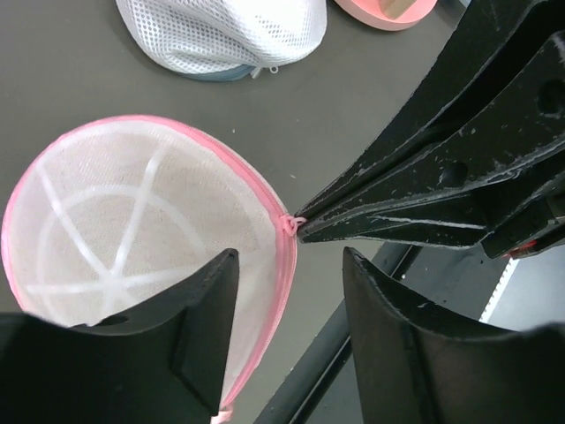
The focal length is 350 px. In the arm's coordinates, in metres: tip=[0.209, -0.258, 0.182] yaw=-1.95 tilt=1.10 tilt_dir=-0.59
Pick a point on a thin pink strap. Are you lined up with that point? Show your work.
Thin pink strap: at (291, 223)
Going straight down, the gripper lands at: (284, 257)
Offset right in the image ≈ 0.003 m
Offset up in the image ≈ 0.015 m
Image right, in the arm's axes = (cos(yaw), sin(yaw)) = (cos(-1.95), sin(-1.95)) = (-0.370, -0.929)
Image up, in the arm's axes = (-sin(yaw), cos(yaw)) = (0.929, -0.370)
Move = offset right · image right + offset up · image up = 0.003 · (-0.370, -0.929) + 0.015 · (0.929, -0.370) = (0.013, -0.008) m
New position = tip + move = (0.209, -0.258) + (0.013, -0.008) = (0.222, -0.266) m
Distance to move = √(0.013² + (-0.008)²) = 0.015 m
Lined up (within 0.02 m)? 0.015 < 0.02, so yes
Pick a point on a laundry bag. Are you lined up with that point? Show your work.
Laundry bag: at (132, 200)
Going straight down, the gripper lands at: (284, 257)
Offset right in the image ≈ -0.066 m
Offset up in the image ≈ 0.027 m
Image right, in the arm's axes = (cos(yaw), sin(yaw)) = (cos(-1.95), sin(-1.95)) = (-0.370, -0.929)
Image up, in the arm's axes = (-sin(yaw), cos(yaw)) = (0.929, -0.370)
Move = offset right · image right + offset up · image up = -0.066 · (-0.370, -0.929) + 0.027 · (0.929, -0.370) = (0.050, 0.051) m
New position = tip + move = (0.209, -0.258) + (0.050, 0.051) = (0.259, -0.207) m
Distance to move = √(0.050² + 0.051²) = 0.071 m
Lined up (within 0.02 m)? 0.071 ≥ 0.02, so no
